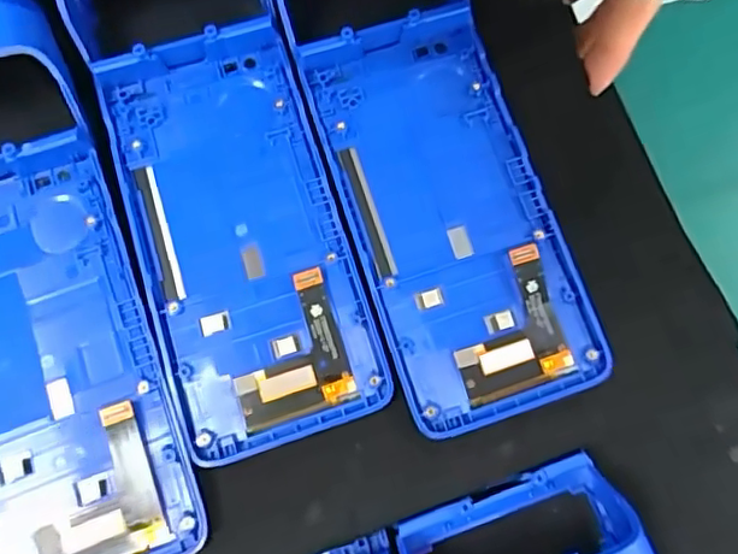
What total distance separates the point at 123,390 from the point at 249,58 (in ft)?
0.481

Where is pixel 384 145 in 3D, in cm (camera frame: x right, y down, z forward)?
(0.7, -5.7, 28.7)

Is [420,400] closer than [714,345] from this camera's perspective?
Yes

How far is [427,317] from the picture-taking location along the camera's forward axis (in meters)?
0.274

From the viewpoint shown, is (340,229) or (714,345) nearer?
(340,229)

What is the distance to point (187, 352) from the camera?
0.878 ft

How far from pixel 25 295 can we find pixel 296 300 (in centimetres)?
10.6

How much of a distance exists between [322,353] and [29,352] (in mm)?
112

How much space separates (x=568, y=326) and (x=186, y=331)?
151 millimetres

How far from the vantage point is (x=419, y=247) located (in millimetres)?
281

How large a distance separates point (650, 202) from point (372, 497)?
18.7 centimetres

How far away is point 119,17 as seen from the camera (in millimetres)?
296

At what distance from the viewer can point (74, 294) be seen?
0.269 m

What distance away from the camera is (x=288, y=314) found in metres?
0.271

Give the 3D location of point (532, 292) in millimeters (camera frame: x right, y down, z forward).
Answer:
(65, 5, 274)

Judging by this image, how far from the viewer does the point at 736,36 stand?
0.763 m

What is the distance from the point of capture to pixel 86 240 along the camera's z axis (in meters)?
0.272

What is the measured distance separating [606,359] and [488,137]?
3.98 inches

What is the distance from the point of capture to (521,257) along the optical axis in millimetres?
273

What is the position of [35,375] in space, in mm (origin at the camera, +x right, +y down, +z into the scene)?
(-127, 36, 265)

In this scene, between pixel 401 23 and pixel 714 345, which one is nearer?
pixel 401 23
